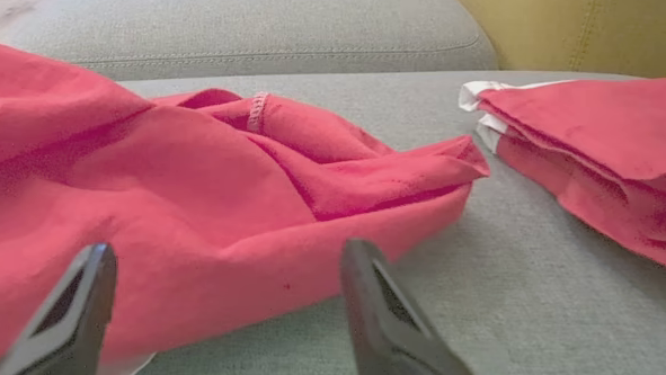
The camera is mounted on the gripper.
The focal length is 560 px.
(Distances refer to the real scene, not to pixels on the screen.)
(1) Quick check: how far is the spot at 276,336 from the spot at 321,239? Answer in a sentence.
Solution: The actual distance between the spot at 276,336 and the spot at 321,239 is close to 41 mm.
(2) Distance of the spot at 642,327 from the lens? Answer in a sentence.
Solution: The range from the camera to the spot at 642,327 is 217 mm.
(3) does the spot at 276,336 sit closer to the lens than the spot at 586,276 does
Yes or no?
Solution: Yes
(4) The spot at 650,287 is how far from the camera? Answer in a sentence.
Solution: In this image, the depth of the spot at 650,287 is roughly 235 mm.
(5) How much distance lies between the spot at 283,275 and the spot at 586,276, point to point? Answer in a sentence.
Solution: The straight-line distance between the spot at 283,275 and the spot at 586,276 is 129 mm.
